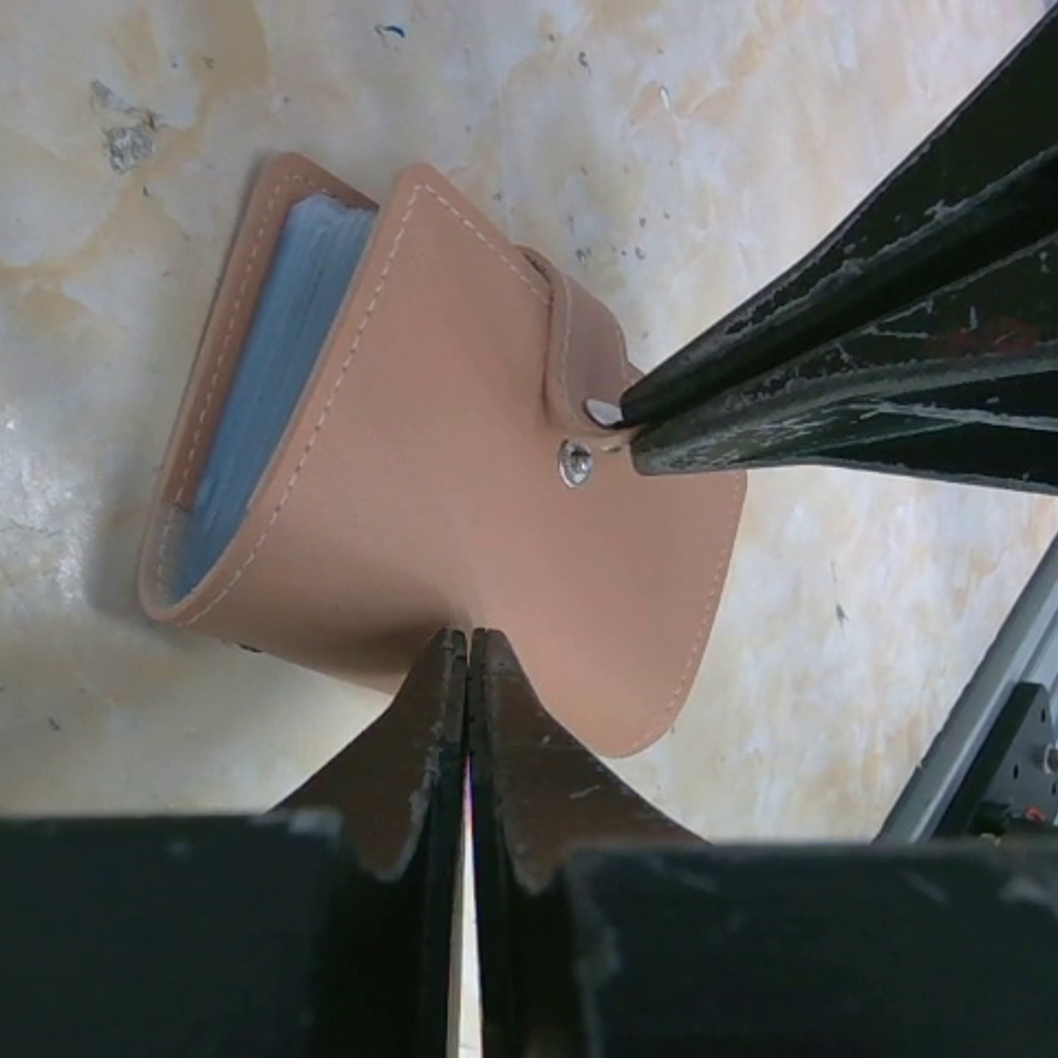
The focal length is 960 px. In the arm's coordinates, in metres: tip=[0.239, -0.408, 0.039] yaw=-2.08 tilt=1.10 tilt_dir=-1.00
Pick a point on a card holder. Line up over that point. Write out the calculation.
Card holder: pixel (455, 508)
Where the gripper would land: (367, 642)
Error right in the picture ≈ -0.004 m
Error up in the picture ≈ 0.023 m
Picture right, in the arm's axes = (cos(yaw), sin(yaw)) = (cos(-2.08), sin(-2.08)) = (-0.487, -0.873)
Picture up, in the arm's axes = (-sin(yaw), cos(yaw)) = (0.873, -0.487)
Move = error right × picture right + error up × picture up = -0.004 × (-0.487, -0.873) + 0.023 × (0.873, -0.487) = (0.022, -0.008) m
New position = tip + move = (0.239, -0.408) + (0.022, -0.008) = (0.261, -0.416) m
Length of the move = √(0.022² + (-0.008)²) = 0.023 m
Already lined up (within 0.02 m)? 0.023 ≥ 0.02, so no
